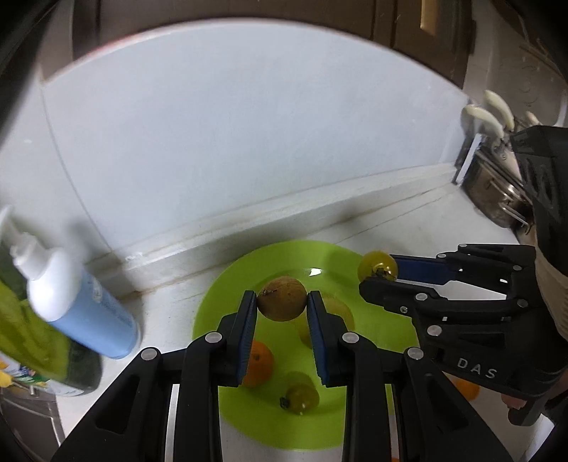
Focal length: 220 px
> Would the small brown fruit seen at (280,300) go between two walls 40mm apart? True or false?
true
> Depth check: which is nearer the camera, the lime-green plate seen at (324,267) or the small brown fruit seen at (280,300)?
the small brown fruit
